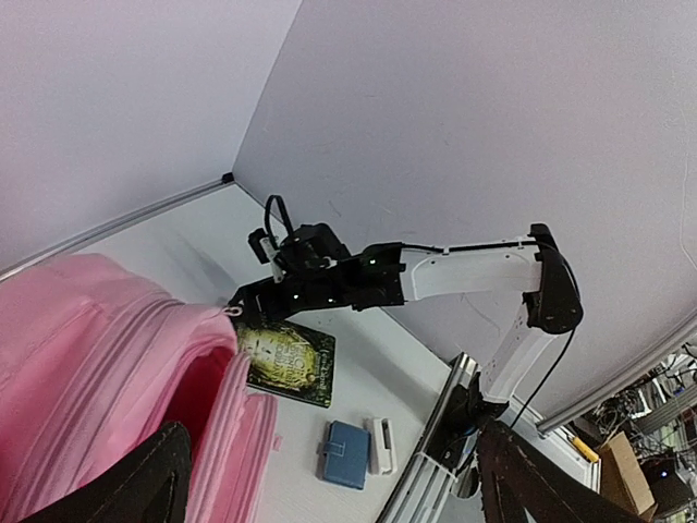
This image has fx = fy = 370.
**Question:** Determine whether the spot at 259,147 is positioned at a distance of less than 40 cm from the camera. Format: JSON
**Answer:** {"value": false}

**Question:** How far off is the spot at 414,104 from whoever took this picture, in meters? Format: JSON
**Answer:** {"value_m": 0.666}

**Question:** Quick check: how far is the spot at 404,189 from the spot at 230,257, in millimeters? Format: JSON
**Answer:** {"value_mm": 390}

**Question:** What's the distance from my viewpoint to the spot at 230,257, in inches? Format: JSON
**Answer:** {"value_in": 29.8}

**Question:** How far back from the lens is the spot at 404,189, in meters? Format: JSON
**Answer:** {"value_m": 0.748}

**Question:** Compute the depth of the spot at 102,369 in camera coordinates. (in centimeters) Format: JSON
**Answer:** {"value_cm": 13.1}

